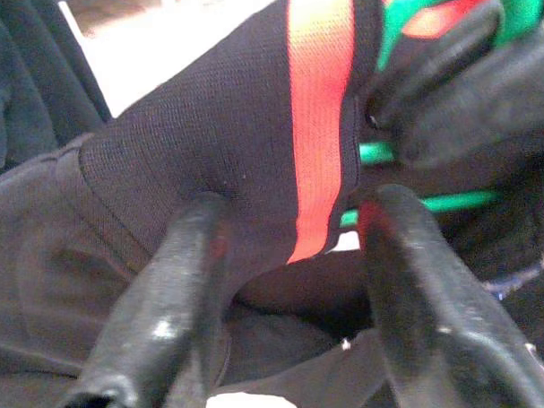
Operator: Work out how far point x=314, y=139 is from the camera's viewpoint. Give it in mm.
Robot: 101 mm
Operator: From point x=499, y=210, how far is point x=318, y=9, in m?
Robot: 0.114 m
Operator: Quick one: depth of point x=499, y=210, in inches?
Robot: 5.7 in
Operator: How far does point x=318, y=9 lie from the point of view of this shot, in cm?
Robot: 8.1 cm
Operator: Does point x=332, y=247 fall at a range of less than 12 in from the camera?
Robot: yep
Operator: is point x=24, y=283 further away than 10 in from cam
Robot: nope
